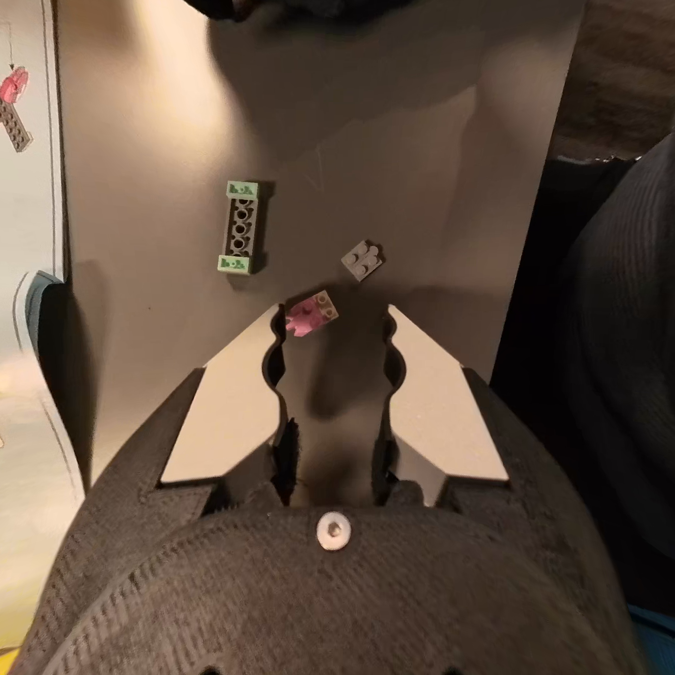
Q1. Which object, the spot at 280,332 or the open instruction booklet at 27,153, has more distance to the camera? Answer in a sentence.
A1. Of the spot at 280,332 and the open instruction booklet at 27,153, the camera is farther from the open instruction booklet at 27,153.

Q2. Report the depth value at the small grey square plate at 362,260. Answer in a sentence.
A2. The small grey square plate at 362,260 sits 0.154 m from the camera.

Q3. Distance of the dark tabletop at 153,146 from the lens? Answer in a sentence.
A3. From the viewpoint of this photo, the dark tabletop at 153,146 is 0.159 m away.

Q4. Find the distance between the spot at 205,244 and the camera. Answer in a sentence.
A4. In camera coordinates, the spot at 205,244 has a depth of 0.157 m.

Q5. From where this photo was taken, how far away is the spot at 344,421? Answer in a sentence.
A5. From where the picture was taken, the spot at 344,421 is about 0.152 m away.

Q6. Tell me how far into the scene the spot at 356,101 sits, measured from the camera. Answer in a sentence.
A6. The estimated depth of the spot at 356,101 from the camera is 0.160 m.

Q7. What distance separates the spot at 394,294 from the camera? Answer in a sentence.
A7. Looking through the camera, the spot at 394,294 is about 0.155 m away.

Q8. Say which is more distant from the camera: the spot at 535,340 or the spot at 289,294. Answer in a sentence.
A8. Seen from the camera, of the spot at 535,340 and the spot at 289,294 the further one is the spot at 535,340.

